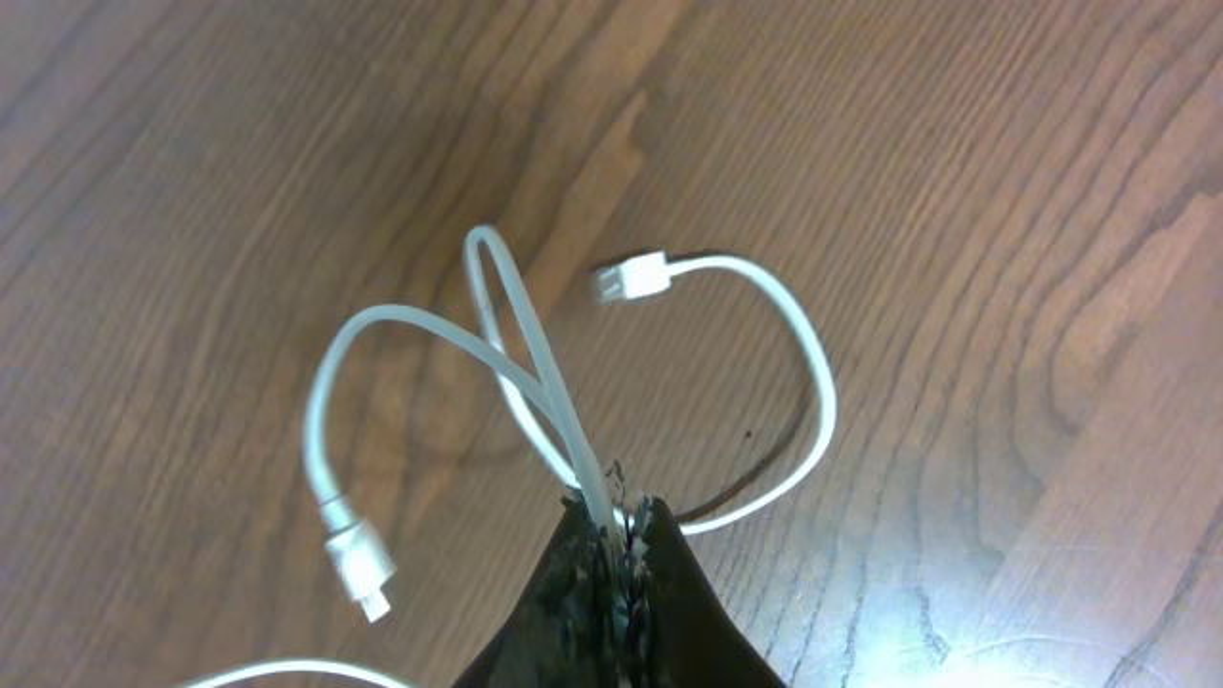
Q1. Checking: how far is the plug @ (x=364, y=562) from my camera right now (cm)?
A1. 23.0 cm

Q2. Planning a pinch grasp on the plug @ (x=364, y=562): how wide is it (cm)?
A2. 1.9 cm

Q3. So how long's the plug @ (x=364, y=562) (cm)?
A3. 3.4 cm

